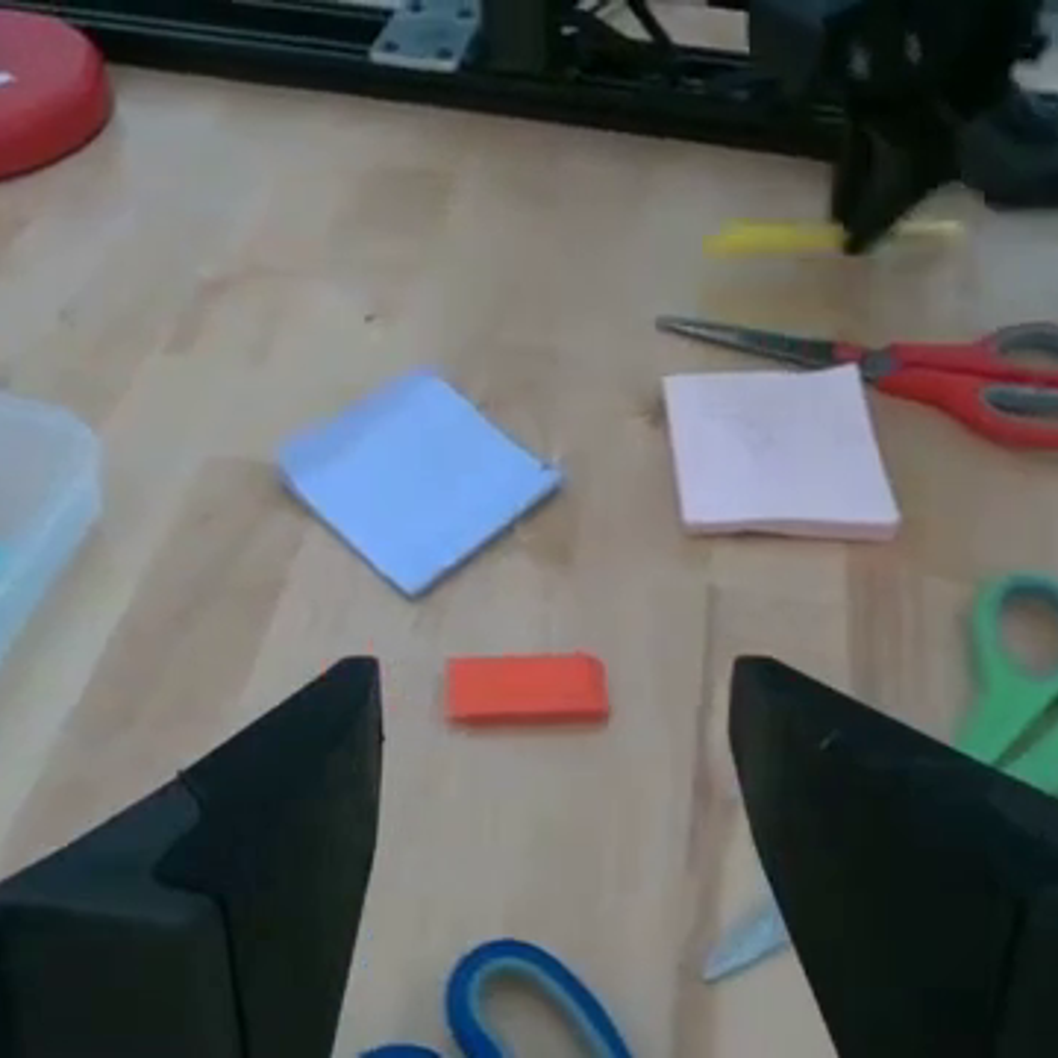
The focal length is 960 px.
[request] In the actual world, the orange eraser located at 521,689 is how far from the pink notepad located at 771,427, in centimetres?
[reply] Approximately 14.7 cm.
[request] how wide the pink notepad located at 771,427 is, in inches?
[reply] 2.9 in, roughly.
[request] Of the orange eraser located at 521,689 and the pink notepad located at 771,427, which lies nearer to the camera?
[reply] The closer one is the orange eraser.
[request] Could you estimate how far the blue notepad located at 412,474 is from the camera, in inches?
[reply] 13.7 in or so.
